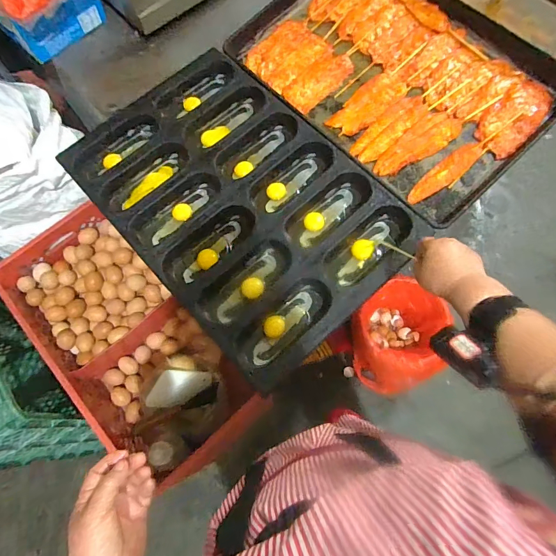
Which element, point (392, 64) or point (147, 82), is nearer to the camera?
point (392, 64)

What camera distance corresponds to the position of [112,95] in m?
0.89

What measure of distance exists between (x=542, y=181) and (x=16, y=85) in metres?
1.80

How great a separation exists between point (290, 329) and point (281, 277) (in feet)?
0.29

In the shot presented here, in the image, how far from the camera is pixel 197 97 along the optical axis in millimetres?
795

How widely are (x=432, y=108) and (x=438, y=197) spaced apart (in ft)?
0.64

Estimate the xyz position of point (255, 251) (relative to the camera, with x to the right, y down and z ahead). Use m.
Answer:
(-0.039, -0.047, 0.664)

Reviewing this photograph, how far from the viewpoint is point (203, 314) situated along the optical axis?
61.6 centimetres

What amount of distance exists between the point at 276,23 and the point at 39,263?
0.82 meters

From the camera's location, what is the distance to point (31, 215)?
0.90 meters

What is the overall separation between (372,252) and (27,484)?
1.40 meters

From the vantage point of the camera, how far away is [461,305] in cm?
43.8

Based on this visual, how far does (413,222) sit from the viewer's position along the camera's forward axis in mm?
639

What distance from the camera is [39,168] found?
82.8 cm

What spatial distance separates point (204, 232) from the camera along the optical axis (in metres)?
0.68

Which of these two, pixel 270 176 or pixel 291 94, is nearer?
pixel 270 176

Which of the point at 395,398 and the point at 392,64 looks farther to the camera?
the point at 395,398

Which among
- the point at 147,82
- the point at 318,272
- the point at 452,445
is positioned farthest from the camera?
the point at 452,445

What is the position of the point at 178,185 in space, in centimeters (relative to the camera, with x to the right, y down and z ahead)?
(-18.9, -17.7, 71.5)

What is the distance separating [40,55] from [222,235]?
0.67m

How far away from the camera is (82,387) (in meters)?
0.82

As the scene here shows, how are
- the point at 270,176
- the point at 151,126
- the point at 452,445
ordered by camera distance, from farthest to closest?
1. the point at 452,445
2. the point at 151,126
3. the point at 270,176

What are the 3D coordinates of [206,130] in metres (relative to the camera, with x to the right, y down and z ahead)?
(-0.147, -0.302, 0.767)
